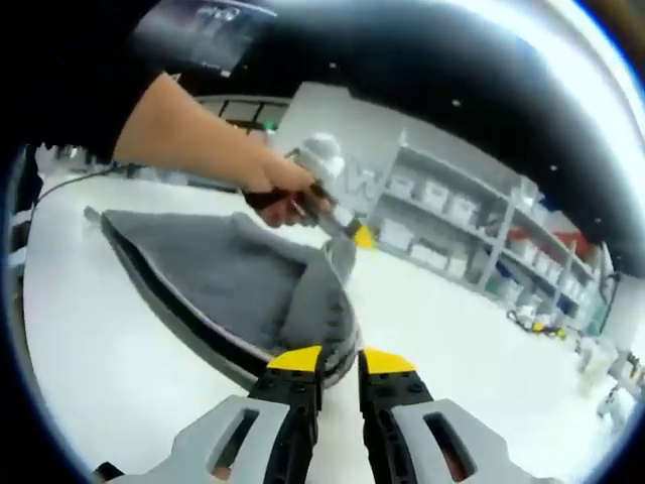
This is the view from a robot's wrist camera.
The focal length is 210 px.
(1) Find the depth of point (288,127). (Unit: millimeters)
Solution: 2582 millimeters
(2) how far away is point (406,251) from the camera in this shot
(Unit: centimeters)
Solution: 240.7 centimeters
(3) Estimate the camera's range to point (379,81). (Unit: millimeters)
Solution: 2081 millimeters
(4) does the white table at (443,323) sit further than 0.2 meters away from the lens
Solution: yes
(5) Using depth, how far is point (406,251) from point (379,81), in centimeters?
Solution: 224.7 centimeters
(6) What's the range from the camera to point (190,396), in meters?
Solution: 0.068 meters
